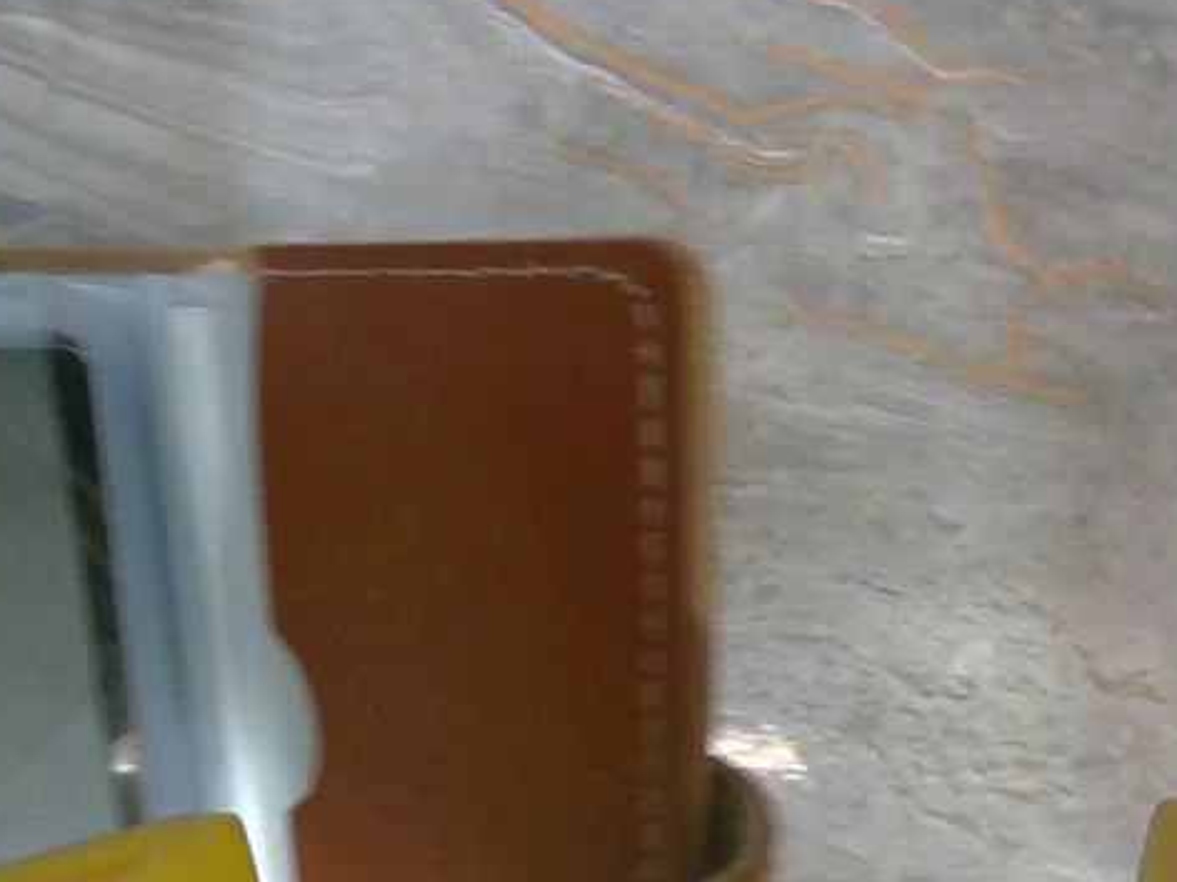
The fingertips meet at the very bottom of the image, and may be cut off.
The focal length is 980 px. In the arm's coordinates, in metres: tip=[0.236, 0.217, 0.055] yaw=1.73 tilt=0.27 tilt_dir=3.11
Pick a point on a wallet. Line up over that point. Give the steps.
Wallet: pixel (533, 865)
Where the gripper would land: (696, 806)
Offset right in the picture ≈ -0.018 m
Offset up in the picture ≈ -0.008 m
Picture right, in the arm's axes = (cos(yaw), sin(yaw)) = (cos(1.73), sin(1.73)) = (-0.159, 0.987)
Picture up, in the arm's axes = (-sin(yaw), cos(yaw)) = (-0.987, -0.159)
Move = offset right × picture right + offset up × picture up = -0.018 × (-0.159, 0.987) + (-0.008) × (-0.987, -0.159) = (0.011, -0.016) m
Goal = tip + move = (0.236, 0.217) + (0.011, -0.016) = (0.247, 0.201) m
Length of the move = √(0.011² + (-0.016)²) = 0.019 m
Lined up already (within 0.02 m)? 0.019 < 0.02, so yes
